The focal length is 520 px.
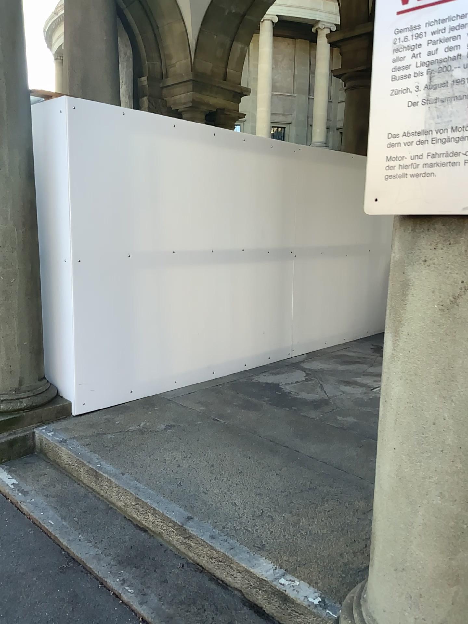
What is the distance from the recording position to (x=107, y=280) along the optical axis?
11.9 feet

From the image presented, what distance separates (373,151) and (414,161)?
0.13 meters

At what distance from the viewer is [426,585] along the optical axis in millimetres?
1316

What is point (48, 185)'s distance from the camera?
3.49 metres

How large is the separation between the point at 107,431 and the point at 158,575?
1254 mm

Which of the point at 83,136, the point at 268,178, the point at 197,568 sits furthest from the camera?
the point at 268,178

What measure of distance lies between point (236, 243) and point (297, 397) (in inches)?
56.3

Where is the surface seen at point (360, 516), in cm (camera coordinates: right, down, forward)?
(60, 99, 241)

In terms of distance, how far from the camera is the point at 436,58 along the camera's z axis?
45.0 inches

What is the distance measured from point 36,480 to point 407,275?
259 cm

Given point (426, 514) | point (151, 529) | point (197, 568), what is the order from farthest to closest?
1. point (151, 529)
2. point (197, 568)
3. point (426, 514)

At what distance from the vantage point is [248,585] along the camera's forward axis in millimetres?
2100

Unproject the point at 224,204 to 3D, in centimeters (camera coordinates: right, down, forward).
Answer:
(-7, -85, 437)

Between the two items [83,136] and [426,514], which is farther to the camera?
[83,136]

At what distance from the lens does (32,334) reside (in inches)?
136

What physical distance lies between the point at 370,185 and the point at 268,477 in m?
1.91

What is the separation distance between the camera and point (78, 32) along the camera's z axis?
11.3ft

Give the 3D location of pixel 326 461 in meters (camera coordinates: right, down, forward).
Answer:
(0.54, 0.89, 2.97)

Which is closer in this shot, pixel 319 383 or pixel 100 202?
pixel 100 202

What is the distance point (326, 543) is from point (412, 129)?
1.76m

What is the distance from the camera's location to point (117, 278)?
12.1ft

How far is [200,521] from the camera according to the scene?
2381mm

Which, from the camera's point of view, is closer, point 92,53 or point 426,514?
point 426,514
